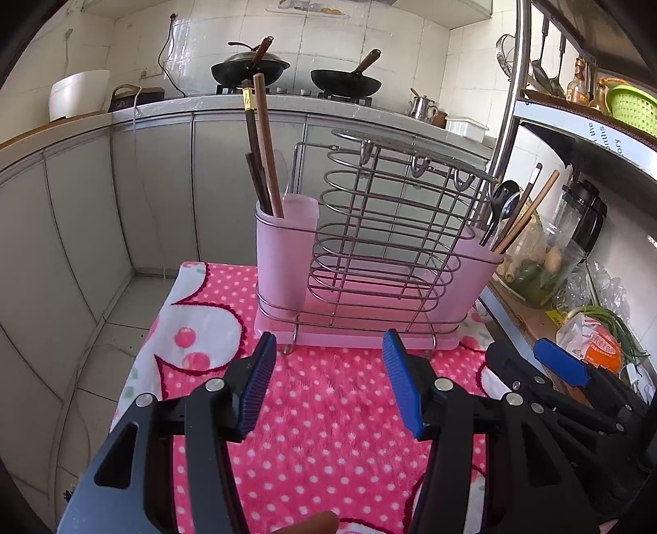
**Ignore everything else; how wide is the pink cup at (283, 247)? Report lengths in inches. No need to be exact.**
2 in wide.

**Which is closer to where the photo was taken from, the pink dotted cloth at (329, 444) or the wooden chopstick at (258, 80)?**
The wooden chopstick is closer to the camera.

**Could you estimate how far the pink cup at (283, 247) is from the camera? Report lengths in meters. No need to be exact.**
The depth is 0.23 m.

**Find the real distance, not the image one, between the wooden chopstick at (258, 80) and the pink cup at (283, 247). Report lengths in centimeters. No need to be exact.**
The distance is about 14 cm.

